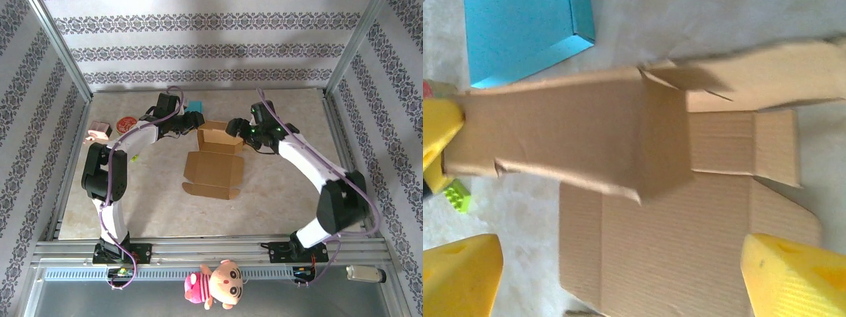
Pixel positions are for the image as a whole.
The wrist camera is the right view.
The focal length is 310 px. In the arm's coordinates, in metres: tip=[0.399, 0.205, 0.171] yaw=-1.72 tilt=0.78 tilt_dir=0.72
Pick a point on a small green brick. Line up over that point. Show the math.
Small green brick: pixel (458, 195)
Where the gripper would land: (756, 185)
Gap right in the picture ≈ -0.413 m
Gap up in the picture ≈ -0.046 m
Picture right, in the arm's axes = (cos(yaw), sin(yaw)) = (cos(-1.72), sin(-1.72)) = (-0.149, -0.989)
Picture up, in the arm's axes = (-sin(yaw), cos(yaw)) = (0.989, -0.149)
Move = gap right * picture right + gap up * picture up = -0.413 * (-0.149, -0.989) + (-0.046) * (0.989, -0.149) = (0.016, 0.415) m
New position = tip + move = (0.399, 0.205) + (0.016, 0.415) = (0.415, 0.620) m
Length of the move = sqrt(0.016^2 + 0.415^2) = 0.415 m
Already lined up (within 0.02 m)? 0.415 >= 0.02, so no
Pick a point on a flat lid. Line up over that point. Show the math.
Flat lid: pixel (682, 248)
Where the gripper would land: (756, 185)
Gap right in the picture ≈ -0.059 m
Gap up in the picture ≈ -0.058 m
Picture right, in the arm's axes = (cos(yaw), sin(yaw)) = (cos(-1.72), sin(-1.72)) = (-0.149, -0.989)
Picture up, in the arm's axes = (-sin(yaw), cos(yaw)) = (0.989, -0.149)
Move = gap right * picture right + gap up * picture up = -0.059 * (-0.149, -0.989) + (-0.058) * (0.989, -0.149) = (-0.049, 0.067) m
New position = tip + move = (0.399, 0.205) + (-0.049, 0.067) = (0.350, 0.272) m
Length of the move = sqrt((-0.049)^2 + 0.067^2) = 0.083 m
Already lined up (within 0.02 m)? 0.083 >= 0.02, so no
